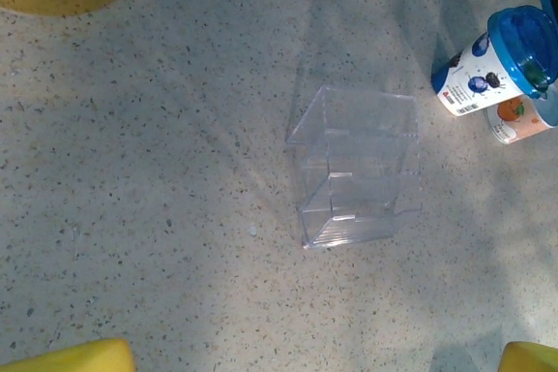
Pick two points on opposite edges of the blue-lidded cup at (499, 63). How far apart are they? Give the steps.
Actual span ≈ 8.5 cm
Opposite edges: (476, 40), (533, 98)
Apparent span = √((533 - 476)² + (98 - 40)²) = 81 px
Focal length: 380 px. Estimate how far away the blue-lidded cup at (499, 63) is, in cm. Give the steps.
Depth = focal length · actual span / apparent span = 380 · 8.5 / 81 = 39.9 cm
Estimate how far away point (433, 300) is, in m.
0.390
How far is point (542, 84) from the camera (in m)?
0.384
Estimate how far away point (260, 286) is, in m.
0.293
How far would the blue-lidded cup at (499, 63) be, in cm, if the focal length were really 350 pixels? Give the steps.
Depth = focal length · actual span / apparent span = 350 · 8.5 / 81 = 36.7 cm
